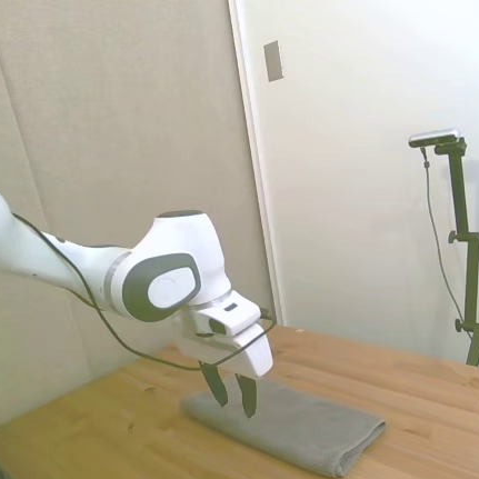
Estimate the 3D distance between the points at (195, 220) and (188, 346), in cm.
23.6
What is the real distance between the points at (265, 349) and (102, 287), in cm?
23.9
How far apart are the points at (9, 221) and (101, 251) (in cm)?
17.8
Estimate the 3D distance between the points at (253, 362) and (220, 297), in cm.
10.7
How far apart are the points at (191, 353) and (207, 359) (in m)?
0.041
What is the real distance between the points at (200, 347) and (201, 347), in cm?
0.3
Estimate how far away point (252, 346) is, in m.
0.627
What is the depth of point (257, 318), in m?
0.644
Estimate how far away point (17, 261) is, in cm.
52.7
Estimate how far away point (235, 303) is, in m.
0.652
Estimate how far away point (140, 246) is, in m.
0.581
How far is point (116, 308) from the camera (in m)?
0.569
